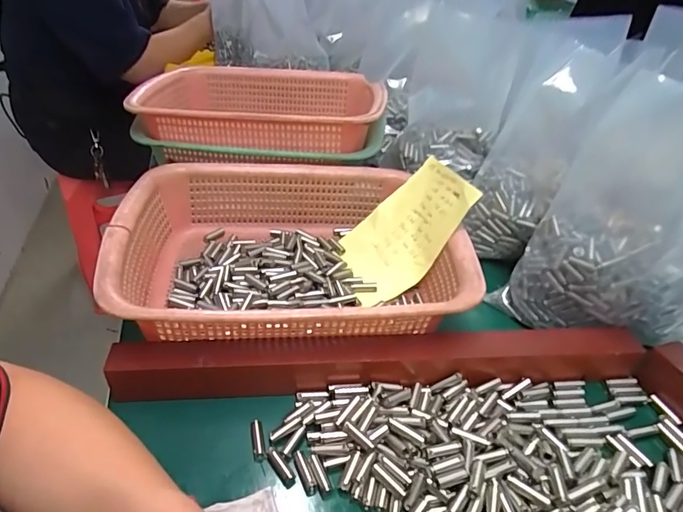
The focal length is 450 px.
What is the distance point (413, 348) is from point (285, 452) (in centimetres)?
11.9

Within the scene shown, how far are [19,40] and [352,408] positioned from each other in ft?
3.365

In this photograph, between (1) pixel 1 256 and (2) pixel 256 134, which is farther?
(1) pixel 1 256

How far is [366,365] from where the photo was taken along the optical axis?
1.121 feet

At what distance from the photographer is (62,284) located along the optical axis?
1429 millimetres

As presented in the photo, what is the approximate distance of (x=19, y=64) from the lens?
0.911 metres

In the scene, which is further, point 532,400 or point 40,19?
point 40,19

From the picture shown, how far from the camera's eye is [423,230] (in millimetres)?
437

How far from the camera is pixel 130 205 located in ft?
1.229

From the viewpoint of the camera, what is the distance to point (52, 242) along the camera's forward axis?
1.465 meters

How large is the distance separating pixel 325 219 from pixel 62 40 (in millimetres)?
693

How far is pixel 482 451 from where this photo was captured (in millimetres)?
302

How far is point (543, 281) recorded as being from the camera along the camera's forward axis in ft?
1.279

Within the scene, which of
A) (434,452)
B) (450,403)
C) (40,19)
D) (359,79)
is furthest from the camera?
(40,19)

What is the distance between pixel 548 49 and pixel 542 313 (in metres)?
0.266

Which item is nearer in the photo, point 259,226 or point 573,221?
point 573,221

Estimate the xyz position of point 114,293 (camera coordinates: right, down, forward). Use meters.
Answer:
(-0.156, 0.026, 0.295)

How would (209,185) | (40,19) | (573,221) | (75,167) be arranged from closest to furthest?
(573,221) → (209,185) → (40,19) → (75,167)

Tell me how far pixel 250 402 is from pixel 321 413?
0.192ft

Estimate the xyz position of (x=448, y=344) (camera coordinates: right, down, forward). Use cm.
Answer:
(8.0, 6.8, 34.6)

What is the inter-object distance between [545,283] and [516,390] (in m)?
0.095

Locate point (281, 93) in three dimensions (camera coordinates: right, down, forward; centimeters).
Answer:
(-8.9, -23.9, 64.9)

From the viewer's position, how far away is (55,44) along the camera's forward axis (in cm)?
81.7
